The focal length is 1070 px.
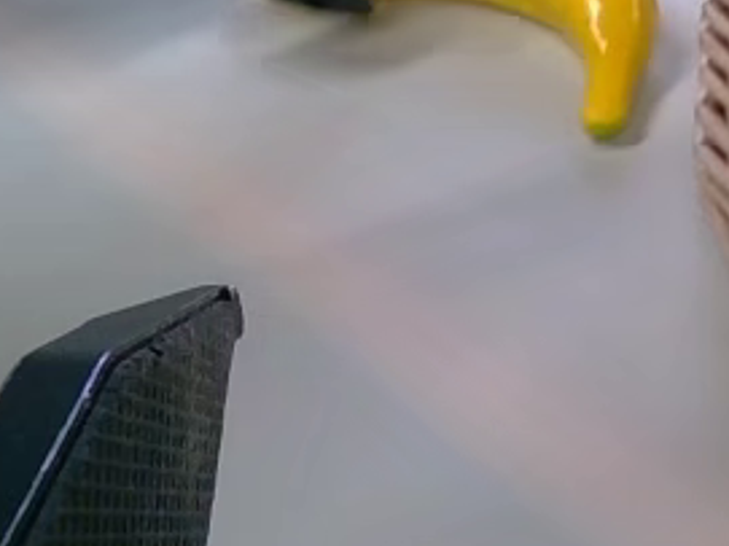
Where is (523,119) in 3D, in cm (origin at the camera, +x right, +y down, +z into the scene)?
(4.5, -4.4, 29.9)

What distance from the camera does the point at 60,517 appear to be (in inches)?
2.63

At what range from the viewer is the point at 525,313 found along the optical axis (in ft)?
0.793

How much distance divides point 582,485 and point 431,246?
0.082 metres

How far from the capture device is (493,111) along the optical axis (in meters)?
0.305

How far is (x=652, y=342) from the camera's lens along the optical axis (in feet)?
0.749

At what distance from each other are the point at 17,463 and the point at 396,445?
0.155 m

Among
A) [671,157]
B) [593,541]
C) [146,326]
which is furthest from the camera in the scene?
[671,157]

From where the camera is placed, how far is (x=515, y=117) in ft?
0.986

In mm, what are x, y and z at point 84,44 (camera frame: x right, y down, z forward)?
(-92, -76, 368)

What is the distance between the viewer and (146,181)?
12.07 inches

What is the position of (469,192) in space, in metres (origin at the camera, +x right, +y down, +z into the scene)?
(0.028, -0.021, 0.278)

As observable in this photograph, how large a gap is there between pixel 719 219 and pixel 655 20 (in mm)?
91

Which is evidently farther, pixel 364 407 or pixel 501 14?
pixel 501 14

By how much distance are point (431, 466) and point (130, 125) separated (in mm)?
164

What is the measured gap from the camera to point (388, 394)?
23.1 centimetres

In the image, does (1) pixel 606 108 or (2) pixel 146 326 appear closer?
(2) pixel 146 326

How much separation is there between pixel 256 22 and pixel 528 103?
0.346ft

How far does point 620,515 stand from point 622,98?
0.129m

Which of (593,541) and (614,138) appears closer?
(593,541)

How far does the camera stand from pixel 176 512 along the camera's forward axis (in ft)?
0.277

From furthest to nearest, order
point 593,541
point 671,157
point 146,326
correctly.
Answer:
point 671,157
point 593,541
point 146,326

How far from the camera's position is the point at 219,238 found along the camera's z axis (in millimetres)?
282
